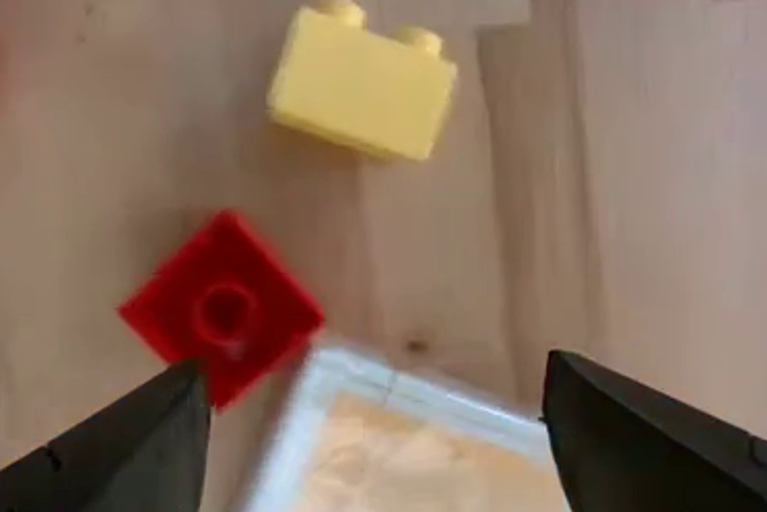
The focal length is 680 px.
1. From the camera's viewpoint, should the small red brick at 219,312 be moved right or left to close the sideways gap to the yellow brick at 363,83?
right
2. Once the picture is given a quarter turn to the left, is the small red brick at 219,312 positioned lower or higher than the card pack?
lower
